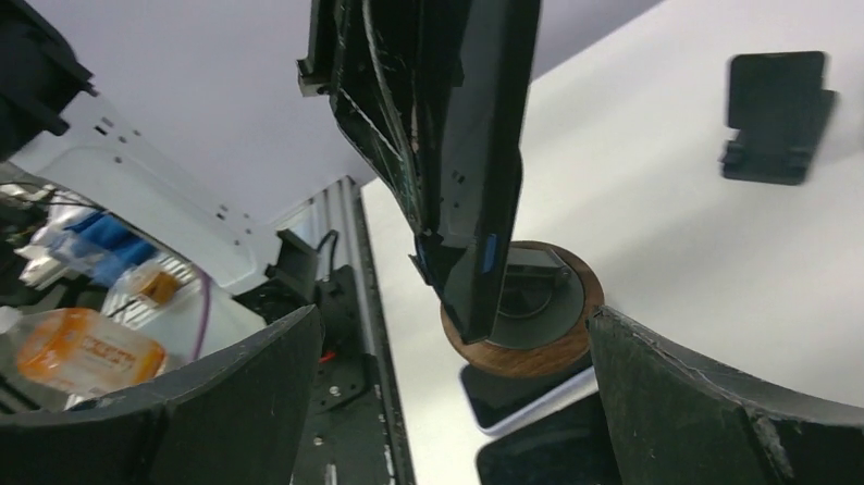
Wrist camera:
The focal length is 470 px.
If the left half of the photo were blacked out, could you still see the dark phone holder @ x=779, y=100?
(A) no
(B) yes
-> B
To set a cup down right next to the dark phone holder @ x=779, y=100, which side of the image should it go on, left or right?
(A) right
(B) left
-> A
